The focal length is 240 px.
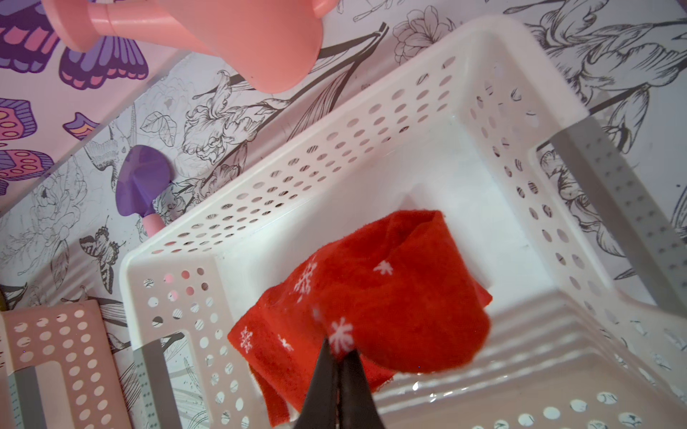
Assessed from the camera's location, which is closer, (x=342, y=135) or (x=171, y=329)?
(x=342, y=135)

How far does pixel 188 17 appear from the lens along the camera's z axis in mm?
168

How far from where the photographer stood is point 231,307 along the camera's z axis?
24.3 cm

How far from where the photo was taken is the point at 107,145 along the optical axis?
0.336 meters

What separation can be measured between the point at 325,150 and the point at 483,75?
0.334 ft

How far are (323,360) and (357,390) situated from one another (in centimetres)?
1.6

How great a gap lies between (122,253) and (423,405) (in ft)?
1.227

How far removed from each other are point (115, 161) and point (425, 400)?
44.4 centimetres

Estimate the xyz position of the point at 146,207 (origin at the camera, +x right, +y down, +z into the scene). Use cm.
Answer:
(-20.8, -0.3, 26.4)

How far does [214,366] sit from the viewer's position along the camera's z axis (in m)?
0.209

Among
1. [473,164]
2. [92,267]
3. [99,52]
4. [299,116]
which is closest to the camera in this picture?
[473,164]

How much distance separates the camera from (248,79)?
0.791ft

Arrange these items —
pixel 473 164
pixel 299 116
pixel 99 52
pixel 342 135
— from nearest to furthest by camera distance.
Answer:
pixel 342 135 < pixel 473 164 < pixel 299 116 < pixel 99 52

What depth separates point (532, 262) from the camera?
0.558ft

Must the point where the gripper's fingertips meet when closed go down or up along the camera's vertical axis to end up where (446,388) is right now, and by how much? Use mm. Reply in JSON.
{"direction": "down", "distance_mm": 74}

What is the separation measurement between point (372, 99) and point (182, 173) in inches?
9.98

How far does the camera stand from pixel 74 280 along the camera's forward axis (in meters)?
0.337

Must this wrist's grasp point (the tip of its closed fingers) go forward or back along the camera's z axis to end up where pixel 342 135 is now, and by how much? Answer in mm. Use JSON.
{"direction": "forward", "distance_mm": 61}

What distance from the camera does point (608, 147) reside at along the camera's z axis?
0.099 metres

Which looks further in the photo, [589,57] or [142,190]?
[142,190]

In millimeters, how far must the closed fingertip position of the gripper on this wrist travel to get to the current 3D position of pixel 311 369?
27

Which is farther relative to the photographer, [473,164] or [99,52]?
[99,52]

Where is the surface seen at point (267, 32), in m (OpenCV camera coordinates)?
(-0.054, -0.130, 0.189)

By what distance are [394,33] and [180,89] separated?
258 mm

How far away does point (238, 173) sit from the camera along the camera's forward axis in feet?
0.858

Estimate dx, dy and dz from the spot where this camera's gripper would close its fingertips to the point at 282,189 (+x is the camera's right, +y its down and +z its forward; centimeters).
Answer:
(-4.3, -6.6, 9.4)

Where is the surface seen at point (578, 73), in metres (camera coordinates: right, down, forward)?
(0.171, -0.090, 0.170)
